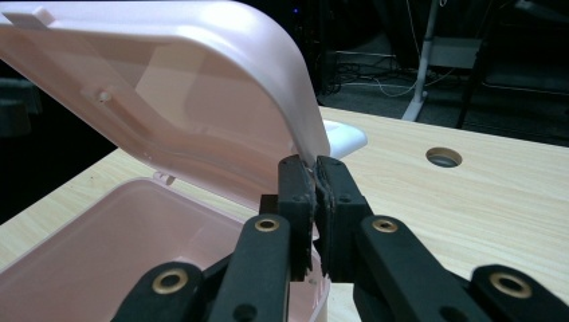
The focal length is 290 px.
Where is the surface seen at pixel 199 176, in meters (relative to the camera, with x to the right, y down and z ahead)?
(-0.069, 0.012, 0.240)

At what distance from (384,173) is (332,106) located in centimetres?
142.3

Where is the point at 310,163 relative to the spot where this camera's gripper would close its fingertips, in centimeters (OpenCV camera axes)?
(0.2, -0.8, 0.2)

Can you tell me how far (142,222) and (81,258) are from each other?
0.194 ft

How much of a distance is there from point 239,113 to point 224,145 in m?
0.046

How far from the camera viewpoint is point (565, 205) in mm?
347

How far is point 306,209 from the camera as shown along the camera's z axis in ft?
0.257

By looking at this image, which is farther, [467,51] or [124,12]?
[467,51]

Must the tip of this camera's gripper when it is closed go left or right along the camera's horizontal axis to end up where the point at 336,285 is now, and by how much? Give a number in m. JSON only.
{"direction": "right", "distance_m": 0.047}

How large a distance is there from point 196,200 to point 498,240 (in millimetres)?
327

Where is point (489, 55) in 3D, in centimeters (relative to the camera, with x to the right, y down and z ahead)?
(74.6, -38.4, 104.6)

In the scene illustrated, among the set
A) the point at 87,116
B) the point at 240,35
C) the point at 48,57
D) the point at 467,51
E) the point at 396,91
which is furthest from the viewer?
the point at 396,91

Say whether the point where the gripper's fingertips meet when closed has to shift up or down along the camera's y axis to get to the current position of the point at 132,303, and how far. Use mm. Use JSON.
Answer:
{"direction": "down", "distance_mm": 16}

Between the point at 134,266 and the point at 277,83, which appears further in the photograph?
the point at 134,266

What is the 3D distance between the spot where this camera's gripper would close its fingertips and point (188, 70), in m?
0.105

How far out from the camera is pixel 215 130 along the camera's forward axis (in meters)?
0.204

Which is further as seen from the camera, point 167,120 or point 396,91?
point 396,91

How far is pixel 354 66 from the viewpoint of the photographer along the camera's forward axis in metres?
2.200

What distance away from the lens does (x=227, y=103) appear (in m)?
0.173

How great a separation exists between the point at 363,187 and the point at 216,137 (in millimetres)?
263

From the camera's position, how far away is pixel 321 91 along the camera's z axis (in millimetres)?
1867

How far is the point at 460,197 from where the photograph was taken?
1.231ft

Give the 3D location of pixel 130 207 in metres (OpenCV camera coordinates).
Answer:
(-0.148, 0.045, 0.282)

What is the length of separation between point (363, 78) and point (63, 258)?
2.054m

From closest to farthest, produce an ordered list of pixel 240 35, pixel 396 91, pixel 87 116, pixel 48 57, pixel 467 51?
pixel 240 35 < pixel 48 57 < pixel 87 116 < pixel 467 51 < pixel 396 91

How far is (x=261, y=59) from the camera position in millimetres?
84

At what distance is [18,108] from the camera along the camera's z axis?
194 mm
